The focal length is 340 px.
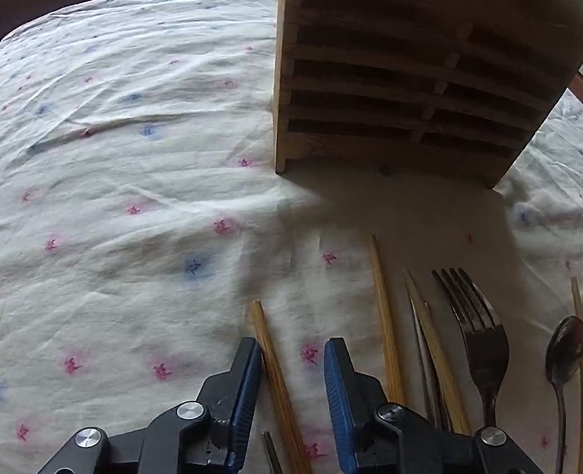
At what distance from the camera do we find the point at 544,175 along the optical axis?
0.682ft

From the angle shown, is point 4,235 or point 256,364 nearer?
point 256,364

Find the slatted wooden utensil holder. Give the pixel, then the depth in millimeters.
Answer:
[417,79], 130 millimeters

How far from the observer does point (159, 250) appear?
141 mm

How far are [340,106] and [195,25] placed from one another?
219 millimetres

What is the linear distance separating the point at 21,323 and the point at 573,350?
26.0 cm

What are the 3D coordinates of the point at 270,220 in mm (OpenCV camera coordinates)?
(-10, -8, 154)

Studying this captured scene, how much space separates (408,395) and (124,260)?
13.1 cm

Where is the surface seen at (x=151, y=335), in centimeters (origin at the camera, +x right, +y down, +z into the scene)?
(-5.4, 3.7, 12.1)

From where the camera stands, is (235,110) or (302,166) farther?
(235,110)

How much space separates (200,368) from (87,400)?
0.048 meters

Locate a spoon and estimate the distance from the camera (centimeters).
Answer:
[564, 347], 12.1 centimeters

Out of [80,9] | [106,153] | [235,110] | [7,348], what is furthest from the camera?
[80,9]

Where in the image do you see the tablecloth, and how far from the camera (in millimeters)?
[83,209], 149 millimeters

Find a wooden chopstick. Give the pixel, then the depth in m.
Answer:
(279,388), 0.116 m

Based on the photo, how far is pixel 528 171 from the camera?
0.675 ft

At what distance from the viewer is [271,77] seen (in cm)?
22.1

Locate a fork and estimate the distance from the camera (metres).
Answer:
(482, 337), 0.125 metres

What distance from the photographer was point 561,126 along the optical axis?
0.264m

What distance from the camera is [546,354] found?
0.419 feet

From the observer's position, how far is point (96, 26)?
0.272m

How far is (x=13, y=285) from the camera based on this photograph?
12.2cm
